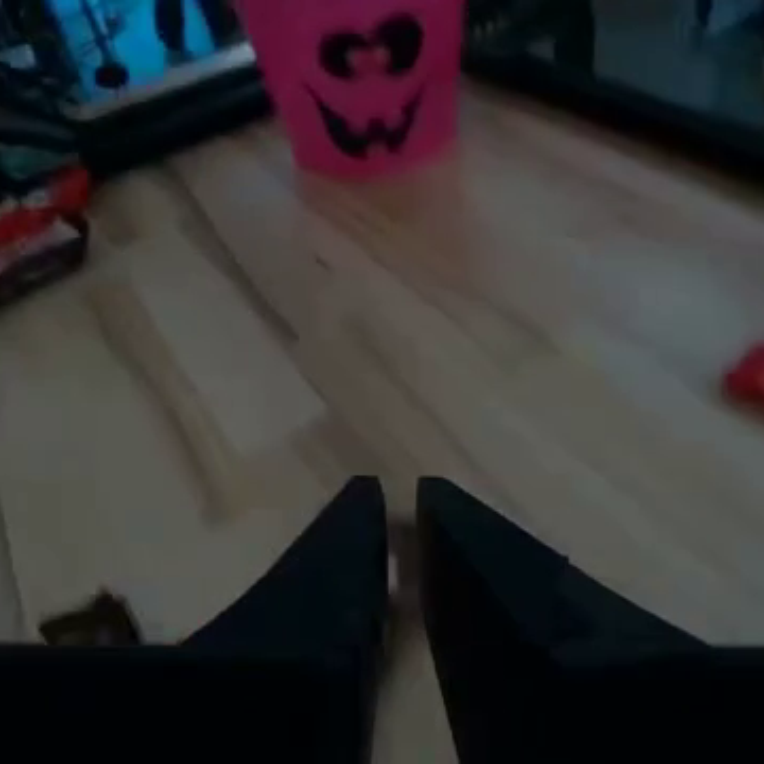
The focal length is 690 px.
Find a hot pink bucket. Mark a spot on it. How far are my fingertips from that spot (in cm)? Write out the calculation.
Where the fingertips would meet: pixel (407, 504), depth: about 10.9 cm
Hot pink bucket: pixel (359, 56), depth: about 37.3 cm
Ahead = object depth - fingertip depth = 37.3 - 10.9 = 26.4 cm
Right of the fingertips: about 0.0 cm
Down from the fingertips: about -19.8 cm
Straight-line distance = sqrt(ahead^2 + right^2 + down^2) = sqrt(26.4^2 + 0.0^2 + (-19.8)^2) = 33.0 cm
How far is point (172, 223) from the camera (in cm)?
43.1
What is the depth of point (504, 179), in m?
0.400
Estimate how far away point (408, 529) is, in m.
0.239
